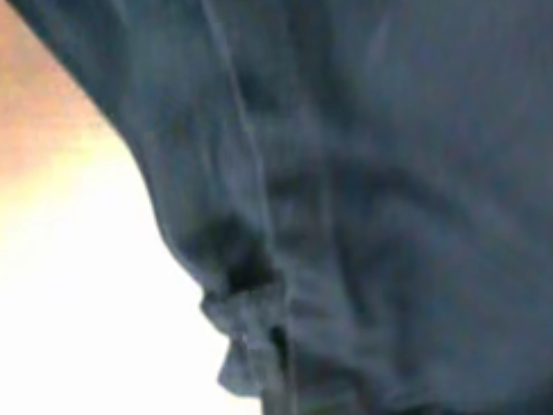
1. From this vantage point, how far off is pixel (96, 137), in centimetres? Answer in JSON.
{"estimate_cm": 24.6}
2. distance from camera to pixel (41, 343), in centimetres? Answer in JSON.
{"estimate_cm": 31.9}
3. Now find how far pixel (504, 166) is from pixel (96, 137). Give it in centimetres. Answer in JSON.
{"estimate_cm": 14.2}
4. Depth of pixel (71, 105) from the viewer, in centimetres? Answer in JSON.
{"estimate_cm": 24.5}
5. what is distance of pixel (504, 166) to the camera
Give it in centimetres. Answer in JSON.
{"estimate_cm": 14.7}
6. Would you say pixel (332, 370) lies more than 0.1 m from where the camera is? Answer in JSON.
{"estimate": true}
